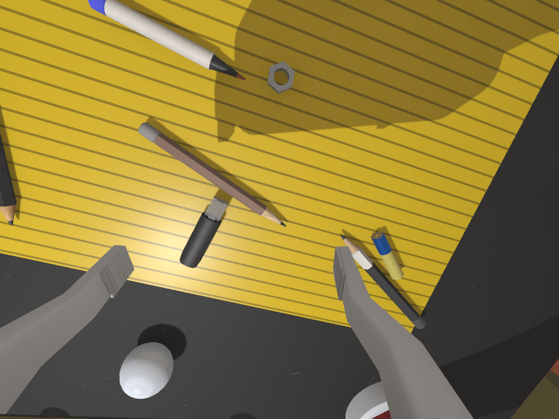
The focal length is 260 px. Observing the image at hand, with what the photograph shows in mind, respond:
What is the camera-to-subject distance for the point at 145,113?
0.584 feet

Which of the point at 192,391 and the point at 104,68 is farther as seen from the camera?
the point at 192,391

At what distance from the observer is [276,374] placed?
25.7 cm

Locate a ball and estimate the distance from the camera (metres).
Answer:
(146,370), 0.202 metres

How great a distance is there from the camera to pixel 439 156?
20.3 cm

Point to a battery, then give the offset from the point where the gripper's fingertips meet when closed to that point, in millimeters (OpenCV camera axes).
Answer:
(387, 255), offset (108, 17, 101)

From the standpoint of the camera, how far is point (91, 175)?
0.187 meters

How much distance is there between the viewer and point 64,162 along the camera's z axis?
0.183 meters

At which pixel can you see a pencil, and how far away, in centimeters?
[206, 171], 18.4 centimeters

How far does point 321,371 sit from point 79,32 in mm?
329

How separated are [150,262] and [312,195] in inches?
5.46

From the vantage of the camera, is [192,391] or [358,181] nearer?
[358,181]

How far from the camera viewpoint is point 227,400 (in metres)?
0.261

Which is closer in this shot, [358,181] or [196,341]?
[358,181]

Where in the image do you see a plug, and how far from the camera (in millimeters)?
(203, 233), 192 millimeters

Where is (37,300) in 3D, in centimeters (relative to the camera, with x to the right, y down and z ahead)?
(-19.6, 7.4, 21.4)

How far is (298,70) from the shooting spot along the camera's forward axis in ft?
0.584

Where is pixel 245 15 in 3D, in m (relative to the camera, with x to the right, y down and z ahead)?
(-0.021, -0.122, 0.167)

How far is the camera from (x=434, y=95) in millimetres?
190

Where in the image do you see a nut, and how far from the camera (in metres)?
[285, 69], 0.170 metres

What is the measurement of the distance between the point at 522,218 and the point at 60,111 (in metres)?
0.366

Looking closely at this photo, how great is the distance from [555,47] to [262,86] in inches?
8.27

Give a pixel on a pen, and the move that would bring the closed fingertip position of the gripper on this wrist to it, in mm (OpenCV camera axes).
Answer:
[162, 35], offset (-49, -125, 45)
